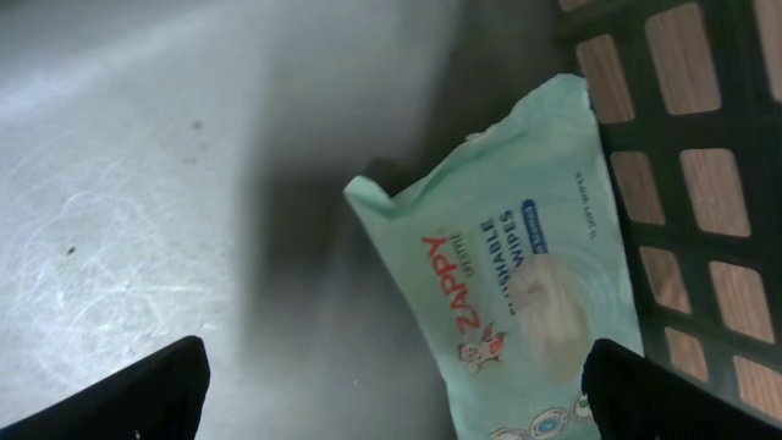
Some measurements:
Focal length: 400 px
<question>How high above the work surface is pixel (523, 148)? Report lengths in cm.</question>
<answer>1.8 cm</answer>
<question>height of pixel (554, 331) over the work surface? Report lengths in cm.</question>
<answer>2.3 cm</answer>
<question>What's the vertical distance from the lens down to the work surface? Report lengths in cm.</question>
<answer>12.2 cm</answer>
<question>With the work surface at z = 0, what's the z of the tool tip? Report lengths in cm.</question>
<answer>3.9 cm</answer>
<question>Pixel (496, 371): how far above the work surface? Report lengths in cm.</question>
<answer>2.0 cm</answer>
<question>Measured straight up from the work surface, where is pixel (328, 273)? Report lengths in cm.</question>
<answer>0.0 cm</answer>
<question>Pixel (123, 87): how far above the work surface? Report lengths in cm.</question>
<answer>0.0 cm</answer>
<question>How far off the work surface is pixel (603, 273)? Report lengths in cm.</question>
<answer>2.1 cm</answer>
